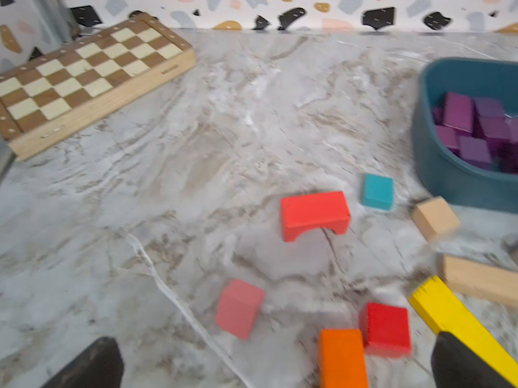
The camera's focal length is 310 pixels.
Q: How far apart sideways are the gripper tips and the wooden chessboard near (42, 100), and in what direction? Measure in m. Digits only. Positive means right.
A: -0.263
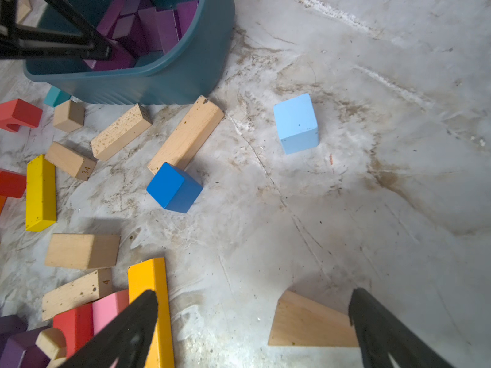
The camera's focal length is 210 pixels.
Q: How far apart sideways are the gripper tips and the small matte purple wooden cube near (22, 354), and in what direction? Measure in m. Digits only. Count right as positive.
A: -0.206
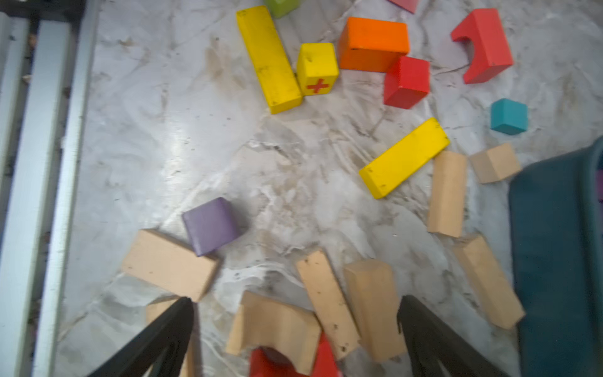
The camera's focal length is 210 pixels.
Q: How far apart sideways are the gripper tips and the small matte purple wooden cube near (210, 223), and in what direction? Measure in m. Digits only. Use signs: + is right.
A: -0.061
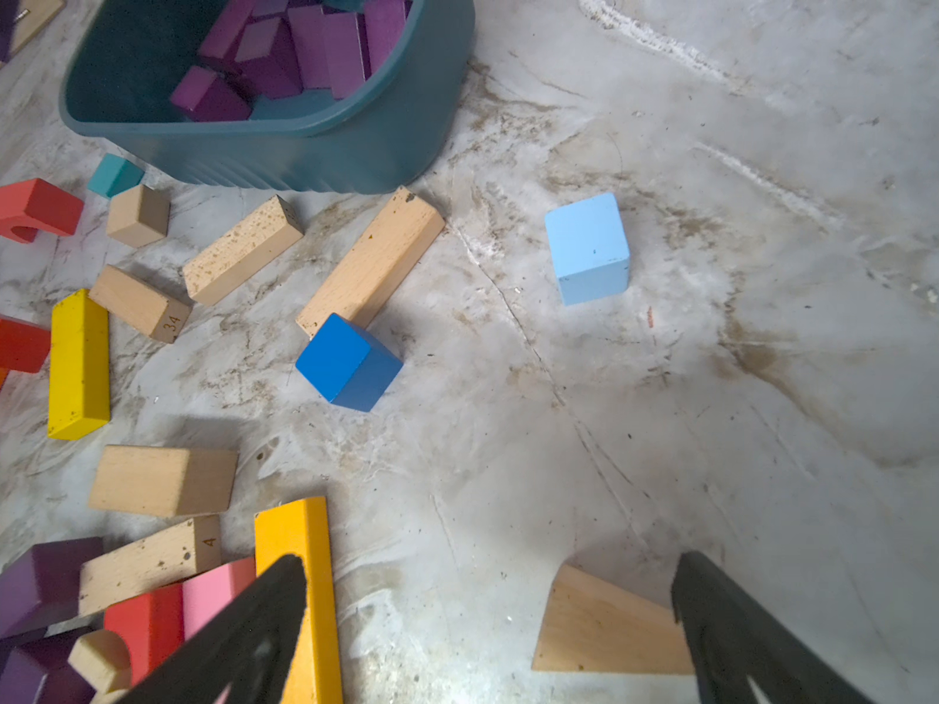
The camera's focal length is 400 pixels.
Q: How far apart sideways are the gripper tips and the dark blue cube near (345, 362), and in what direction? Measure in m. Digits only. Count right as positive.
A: -0.066
